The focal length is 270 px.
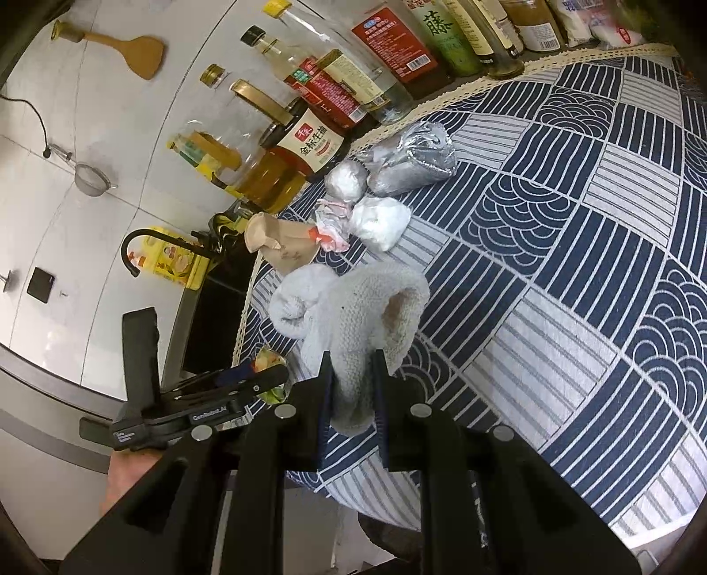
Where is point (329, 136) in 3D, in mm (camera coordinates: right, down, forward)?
(-30, -231, 353)

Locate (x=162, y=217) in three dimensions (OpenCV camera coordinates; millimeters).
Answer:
(-625, -252, 720)

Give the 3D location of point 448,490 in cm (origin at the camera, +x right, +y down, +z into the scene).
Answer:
(2.2, 4.4, 4.6)

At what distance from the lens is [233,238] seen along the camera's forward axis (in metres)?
0.617

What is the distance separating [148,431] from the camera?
0.458 ft

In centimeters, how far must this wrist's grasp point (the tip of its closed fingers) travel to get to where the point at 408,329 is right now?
4.3

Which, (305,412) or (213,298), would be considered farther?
(213,298)

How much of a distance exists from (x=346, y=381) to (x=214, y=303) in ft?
2.534

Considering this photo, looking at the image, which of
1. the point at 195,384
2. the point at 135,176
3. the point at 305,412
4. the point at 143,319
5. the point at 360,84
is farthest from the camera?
the point at 135,176

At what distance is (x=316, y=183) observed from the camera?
0.413 metres

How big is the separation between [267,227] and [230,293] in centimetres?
59.5

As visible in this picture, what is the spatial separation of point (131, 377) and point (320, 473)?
0.571 ft

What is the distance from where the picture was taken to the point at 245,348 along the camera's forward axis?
37.2 cm

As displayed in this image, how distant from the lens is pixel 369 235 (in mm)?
221

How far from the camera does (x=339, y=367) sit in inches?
4.72

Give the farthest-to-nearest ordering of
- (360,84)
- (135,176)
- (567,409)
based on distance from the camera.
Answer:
1. (135,176)
2. (360,84)
3. (567,409)

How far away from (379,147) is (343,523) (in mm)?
1519

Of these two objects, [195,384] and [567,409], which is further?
[195,384]

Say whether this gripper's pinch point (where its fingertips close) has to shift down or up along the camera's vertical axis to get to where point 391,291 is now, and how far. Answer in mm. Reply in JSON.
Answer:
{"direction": "up", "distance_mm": 37}

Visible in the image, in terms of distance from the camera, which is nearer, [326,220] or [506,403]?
[506,403]

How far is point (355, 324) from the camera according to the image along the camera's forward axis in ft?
0.426

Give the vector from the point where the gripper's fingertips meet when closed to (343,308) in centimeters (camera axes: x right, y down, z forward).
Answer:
(-0.4, -2.9, 0.6)

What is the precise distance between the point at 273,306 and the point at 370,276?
5.44 inches

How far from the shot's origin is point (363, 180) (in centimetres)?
28.8

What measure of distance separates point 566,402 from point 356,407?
116 mm

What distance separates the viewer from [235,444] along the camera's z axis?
6.7cm

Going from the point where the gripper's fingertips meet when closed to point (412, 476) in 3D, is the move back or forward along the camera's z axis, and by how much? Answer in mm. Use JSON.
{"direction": "forward", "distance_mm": 20}
